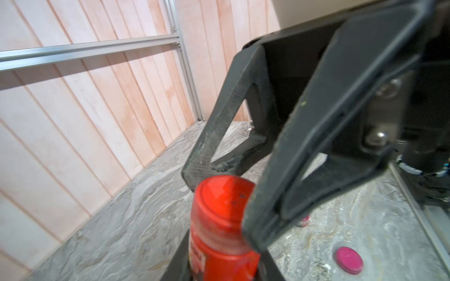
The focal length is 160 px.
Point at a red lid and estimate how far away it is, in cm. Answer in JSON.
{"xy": [349, 260], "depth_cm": 24.4}
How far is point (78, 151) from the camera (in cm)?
41.8
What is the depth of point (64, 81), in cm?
39.0
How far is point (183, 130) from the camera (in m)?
0.77
